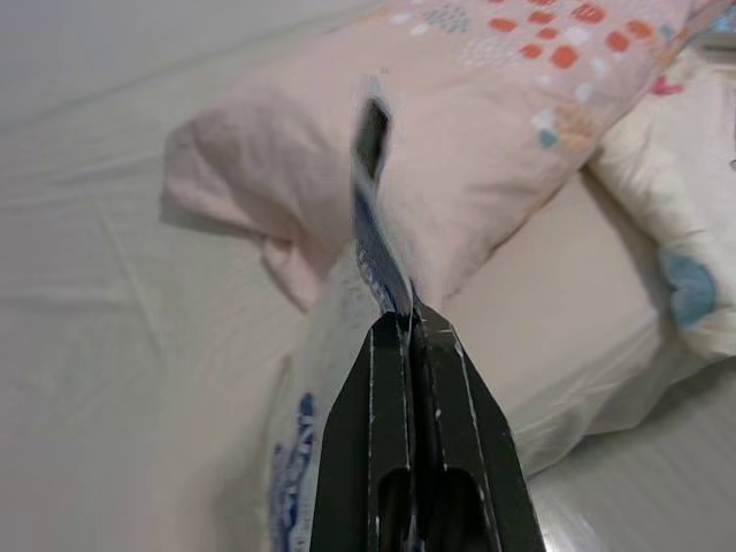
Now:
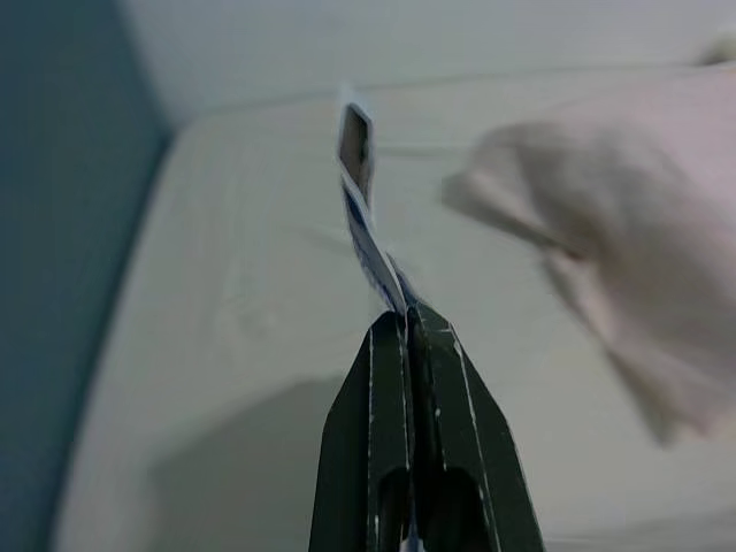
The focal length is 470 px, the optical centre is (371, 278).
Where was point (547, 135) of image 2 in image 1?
[217, 126]
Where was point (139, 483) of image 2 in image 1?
out of view
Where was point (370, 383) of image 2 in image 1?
on the gripper
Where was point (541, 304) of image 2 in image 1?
[262, 304]
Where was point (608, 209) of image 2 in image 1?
[285, 193]
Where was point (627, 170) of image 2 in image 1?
[286, 149]
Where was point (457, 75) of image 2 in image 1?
[169, 63]
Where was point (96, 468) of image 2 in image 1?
out of view
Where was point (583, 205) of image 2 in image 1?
[268, 192]
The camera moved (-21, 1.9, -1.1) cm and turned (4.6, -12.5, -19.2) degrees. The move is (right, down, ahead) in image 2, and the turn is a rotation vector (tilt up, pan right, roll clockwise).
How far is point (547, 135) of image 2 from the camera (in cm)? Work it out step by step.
Match in image 1: (217, 126)
Lens distortion: small
Corrected for the turn = (217, 126) rotated by (-4.6, 12.5, 19.2) degrees = (373, 148)
Disparity in x = 373 − 547 = -174 px
Pixels from centre = 373 − 371 = 2 px
Depth = (focal length × move right − pixels from centre × move ahead) ÷ disparity = (470 × (-21) − 2 × (-1.1)) ÷ (-174) = (-9870 − (-2.2)) ÷ (-174) = -9867.8 ÷ (-174) = 56.7 cm
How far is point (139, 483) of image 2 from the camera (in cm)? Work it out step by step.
Match in image 1: out of view, so can't triangulate
Depth ≈ 46.6 cm
